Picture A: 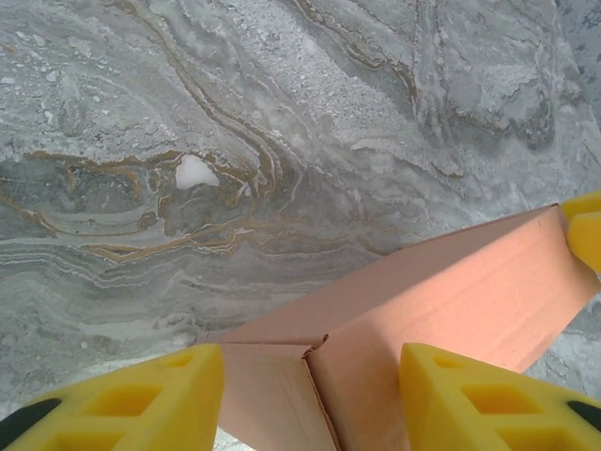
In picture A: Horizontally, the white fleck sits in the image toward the left.
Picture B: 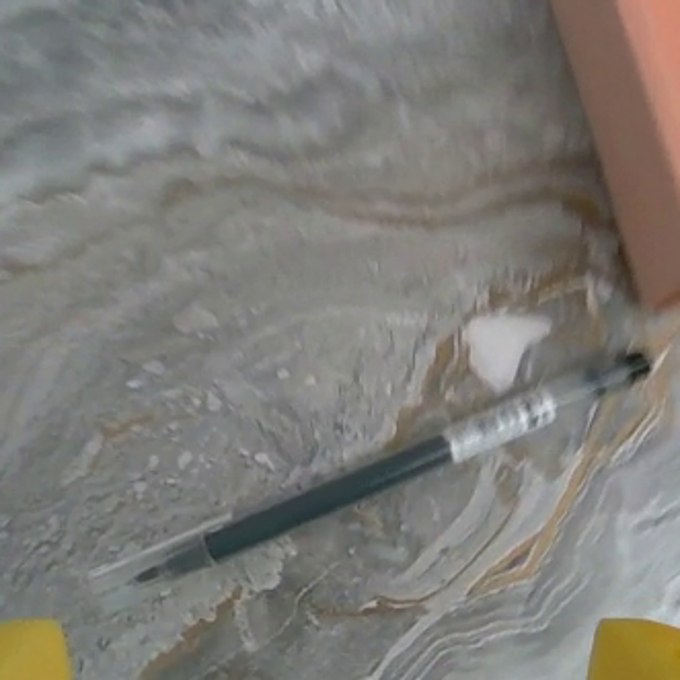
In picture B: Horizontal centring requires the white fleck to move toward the left.
